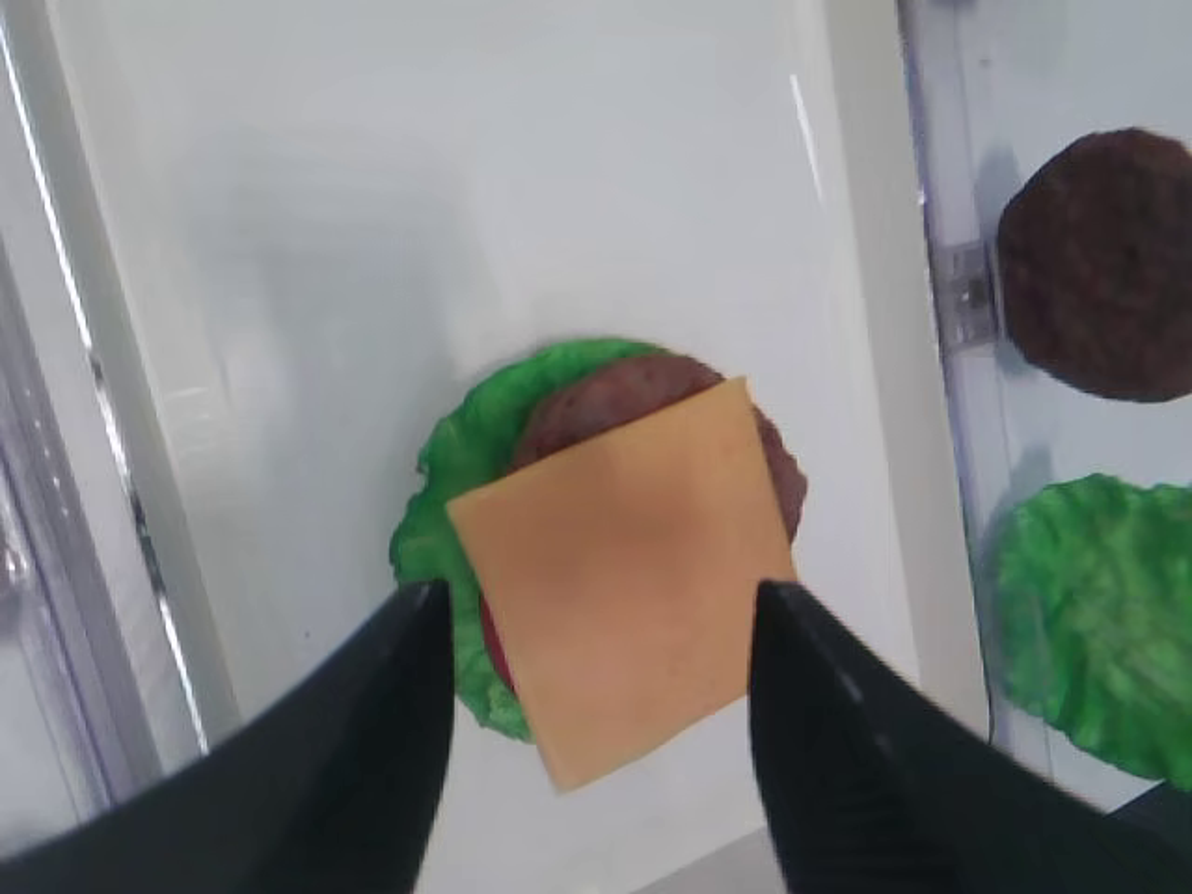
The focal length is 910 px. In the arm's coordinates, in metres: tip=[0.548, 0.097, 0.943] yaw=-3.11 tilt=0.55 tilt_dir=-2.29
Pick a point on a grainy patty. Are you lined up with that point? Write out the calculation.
Grainy patty: pixel (643, 403)
Going straight down, the gripper lands at: (401, 516)
Gap right in the picture ≈ 0.059 m
Gap up in the picture ≈ 0.031 m
Picture right, in the arm's axes = (cos(yaw), sin(yaw)) = (cos(-3.11), sin(-3.11)) = (-1.000, -0.032)
Picture up, in the arm's axes = (-sin(yaw), cos(yaw)) = (0.032, -1.000)
Move = gap right × picture right + gap up × picture up = 0.059 × (-1.000, -0.032) + 0.031 × (0.032, -1.000) = (-0.058, -0.033) m
Target = tip + move = (0.548, 0.097) + (-0.058, -0.033) = (0.490, 0.064) m
Distance to move = √((-0.058)² + (-0.033)²) = 0.067 m
Lined up (within 0.02 m)? 0.067 ≥ 0.02, so no
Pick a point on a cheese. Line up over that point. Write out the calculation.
Cheese: pixel (624, 576)
Going straight down, the gripper lands at: (401, 516)
Gap right in the picture ≈ 0.047 m
Gap up in the picture ≈ -0.012 m
Picture right, in the arm's axes = (cos(yaw), sin(yaw)) = (cos(-3.11), sin(-3.11)) = (-1.000, -0.032)
Picture up, in the arm's axes = (-sin(yaw), cos(yaw)) = (0.032, -1.000)
Move = gap right × picture right + gap up × picture up = 0.047 × (-1.000, -0.032) + (-0.012) × (0.032, -1.000) = (-0.047, 0.010) m
Target = tip + move = (0.548, 0.097) + (-0.047, 0.010) = (0.501, 0.107) m
Distance to move = √((-0.047)² + 0.010²) = 0.048 m
Lined up to begin with (within 0.02 m)? 0.048 ≥ 0.02, so no
